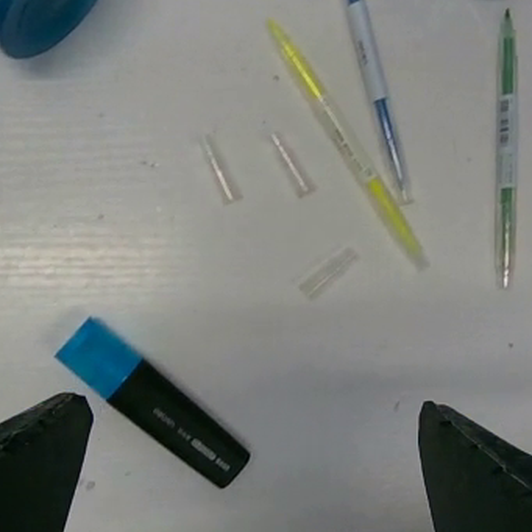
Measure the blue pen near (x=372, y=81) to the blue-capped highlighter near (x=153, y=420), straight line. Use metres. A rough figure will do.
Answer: 0.20 metres
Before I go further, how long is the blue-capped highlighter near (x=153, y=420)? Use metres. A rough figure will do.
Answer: 0.10 metres
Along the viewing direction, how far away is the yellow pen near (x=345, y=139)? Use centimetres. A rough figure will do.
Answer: 31 centimetres
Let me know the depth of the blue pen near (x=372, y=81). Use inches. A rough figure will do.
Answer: 12 inches
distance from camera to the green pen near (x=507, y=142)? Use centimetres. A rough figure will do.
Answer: 32 centimetres
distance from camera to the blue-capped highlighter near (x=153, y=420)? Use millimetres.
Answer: 291 millimetres
